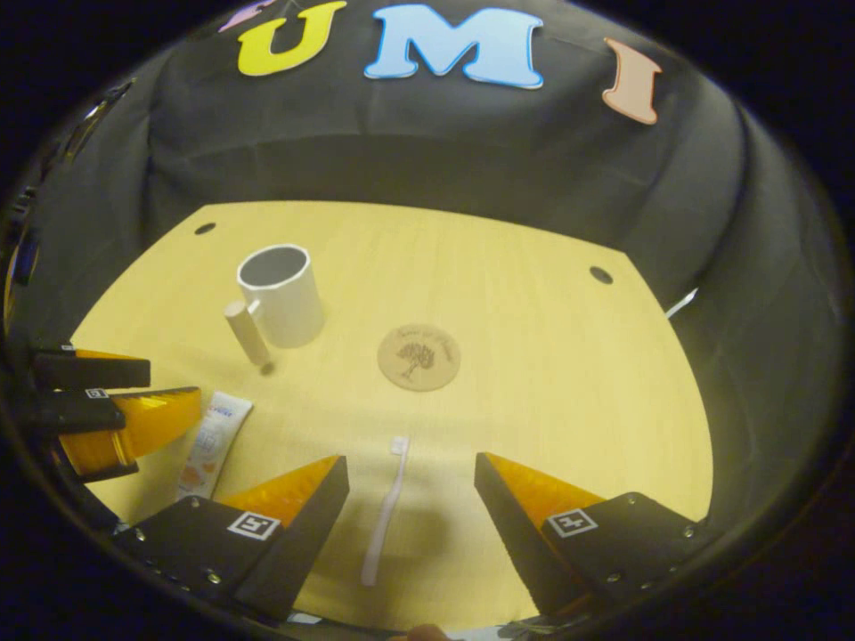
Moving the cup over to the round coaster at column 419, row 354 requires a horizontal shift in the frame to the right.
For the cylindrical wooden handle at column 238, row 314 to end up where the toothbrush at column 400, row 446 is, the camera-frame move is 128 mm right, 134 mm down and 42 mm forward.
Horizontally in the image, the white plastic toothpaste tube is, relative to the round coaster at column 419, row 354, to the left.
